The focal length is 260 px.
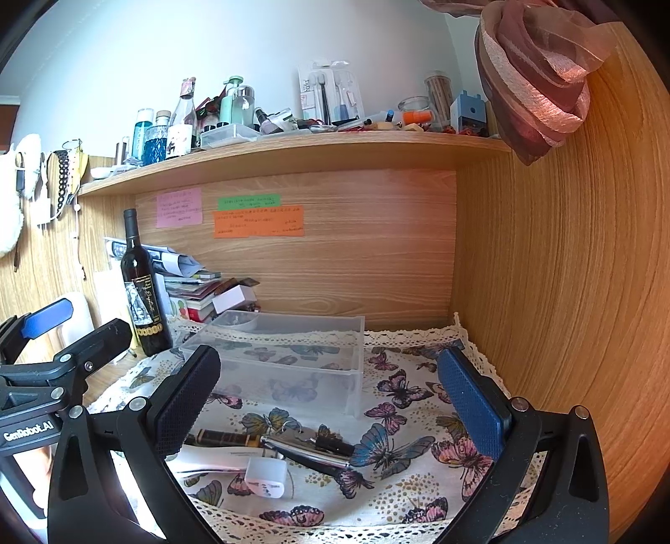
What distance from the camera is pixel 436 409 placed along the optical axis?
29.3 centimetres

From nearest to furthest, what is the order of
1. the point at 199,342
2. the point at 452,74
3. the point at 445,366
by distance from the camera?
the point at 445,366 < the point at 199,342 < the point at 452,74

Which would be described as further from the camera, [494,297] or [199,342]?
[199,342]

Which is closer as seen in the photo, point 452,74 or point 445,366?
point 445,366

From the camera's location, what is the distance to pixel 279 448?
9.32 inches

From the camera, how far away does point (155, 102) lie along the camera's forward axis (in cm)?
46.2

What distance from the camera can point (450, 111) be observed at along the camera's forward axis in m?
0.331

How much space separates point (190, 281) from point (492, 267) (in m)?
0.540

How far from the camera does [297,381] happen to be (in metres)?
0.296

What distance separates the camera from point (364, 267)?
53.0cm

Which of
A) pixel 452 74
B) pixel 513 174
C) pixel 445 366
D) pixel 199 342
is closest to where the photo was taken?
pixel 445 366

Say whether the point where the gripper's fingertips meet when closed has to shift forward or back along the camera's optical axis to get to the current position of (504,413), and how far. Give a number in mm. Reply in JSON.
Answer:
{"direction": "back", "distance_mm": 73}

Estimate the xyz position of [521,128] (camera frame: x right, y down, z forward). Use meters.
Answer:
(0.148, -0.114, 0.131)

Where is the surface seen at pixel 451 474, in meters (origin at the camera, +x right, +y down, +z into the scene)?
(0.124, 0.200, 0.182)

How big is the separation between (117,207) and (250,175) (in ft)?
1.222

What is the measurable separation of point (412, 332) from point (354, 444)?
0.268 m

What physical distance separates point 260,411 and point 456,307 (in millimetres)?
411

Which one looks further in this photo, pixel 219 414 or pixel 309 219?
pixel 309 219

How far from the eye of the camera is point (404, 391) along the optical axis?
0.339 metres

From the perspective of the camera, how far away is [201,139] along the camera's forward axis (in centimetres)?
27.0

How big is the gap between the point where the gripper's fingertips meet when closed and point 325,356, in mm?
330

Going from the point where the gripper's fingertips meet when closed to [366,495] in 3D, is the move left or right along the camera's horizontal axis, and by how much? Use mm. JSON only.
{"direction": "right", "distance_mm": 34}

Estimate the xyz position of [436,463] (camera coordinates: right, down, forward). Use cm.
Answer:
(11.0, 19.0, 19.6)

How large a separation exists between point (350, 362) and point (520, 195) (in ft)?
1.198

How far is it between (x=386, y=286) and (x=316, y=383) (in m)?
0.298

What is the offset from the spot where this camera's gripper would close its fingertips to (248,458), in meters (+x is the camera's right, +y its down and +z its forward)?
(-0.082, 0.147, 0.076)

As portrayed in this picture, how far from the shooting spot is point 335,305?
556 mm
